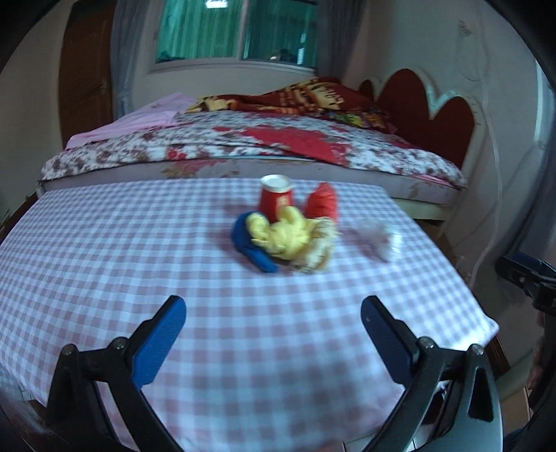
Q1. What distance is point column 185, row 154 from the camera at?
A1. 515 millimeters

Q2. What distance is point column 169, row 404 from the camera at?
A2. 138 millimeters

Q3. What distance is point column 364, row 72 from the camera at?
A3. 1455 millimeters

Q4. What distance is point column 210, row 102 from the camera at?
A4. 1093 millimeters

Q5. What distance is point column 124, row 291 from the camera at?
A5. 230 millimeters

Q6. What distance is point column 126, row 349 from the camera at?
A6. 61 millimeters

